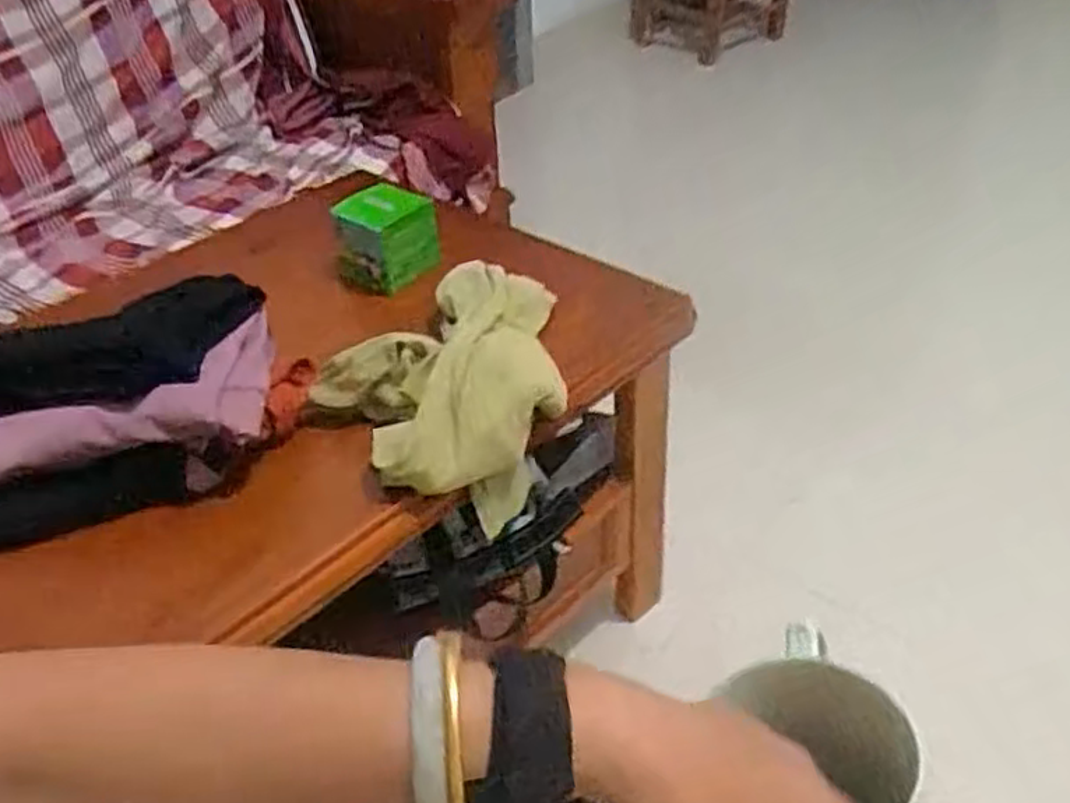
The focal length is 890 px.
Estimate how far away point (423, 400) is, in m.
0.834
